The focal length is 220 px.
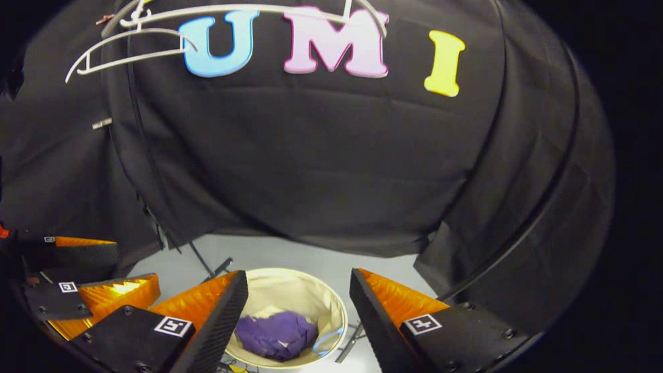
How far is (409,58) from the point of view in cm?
57.1

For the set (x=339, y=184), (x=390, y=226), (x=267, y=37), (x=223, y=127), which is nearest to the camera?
(x=267, y=37)

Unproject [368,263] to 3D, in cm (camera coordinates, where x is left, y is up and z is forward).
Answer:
(-21.6, -48.3, 111.4)

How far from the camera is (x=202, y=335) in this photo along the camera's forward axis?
0.057 m

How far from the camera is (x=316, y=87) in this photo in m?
0.615

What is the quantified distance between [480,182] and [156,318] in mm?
1142

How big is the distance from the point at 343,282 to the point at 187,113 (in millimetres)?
1119

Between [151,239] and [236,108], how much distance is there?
104.2 centimetres

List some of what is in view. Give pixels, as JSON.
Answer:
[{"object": "laundry hamper", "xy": [328, 301]}]

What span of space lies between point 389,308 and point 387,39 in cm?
76.5

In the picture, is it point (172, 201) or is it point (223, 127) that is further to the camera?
point (172, 201)

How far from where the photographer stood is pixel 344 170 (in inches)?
32.28

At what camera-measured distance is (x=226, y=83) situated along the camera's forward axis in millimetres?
577

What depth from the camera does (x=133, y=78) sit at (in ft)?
1.535

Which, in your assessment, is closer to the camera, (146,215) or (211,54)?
(211,54)

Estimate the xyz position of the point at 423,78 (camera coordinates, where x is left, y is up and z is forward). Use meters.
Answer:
(-0.342, 0.419, 0.615)

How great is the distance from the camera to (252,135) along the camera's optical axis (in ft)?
2.312

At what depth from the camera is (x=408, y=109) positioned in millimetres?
685
